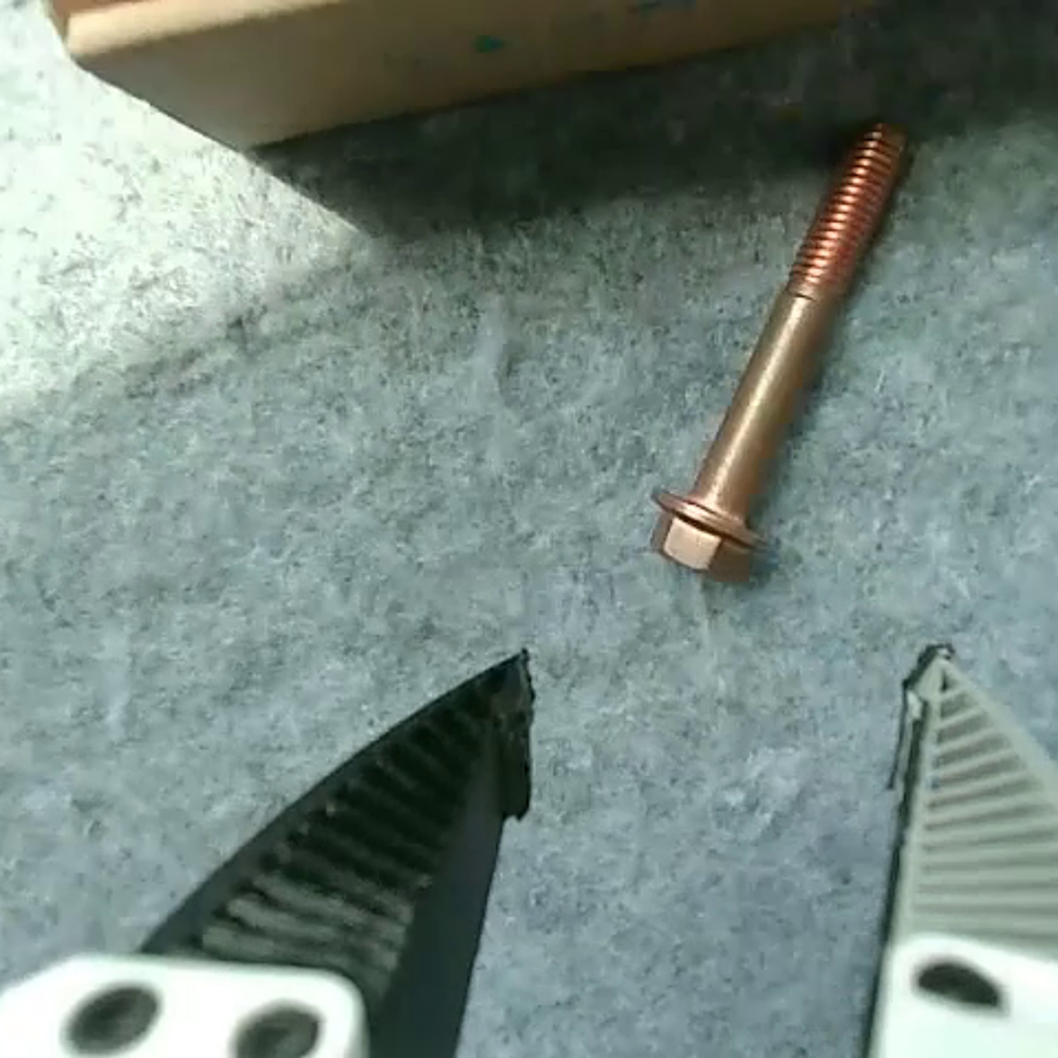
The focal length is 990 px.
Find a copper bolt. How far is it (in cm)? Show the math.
Pixel: (779, 364)
Opposite edges: (691, 567), (857, 137)
Size in the image = √((857 − 691)² + (567 − 137)²) = 461 px
Real size ≈ 7.3 cm
Distance = focal length × real size ÷ size in the image = 990 × 7.3 ÷ 461 = 15.7 cm
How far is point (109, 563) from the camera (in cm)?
17.3
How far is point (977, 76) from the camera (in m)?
0.159
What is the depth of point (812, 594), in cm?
17.0
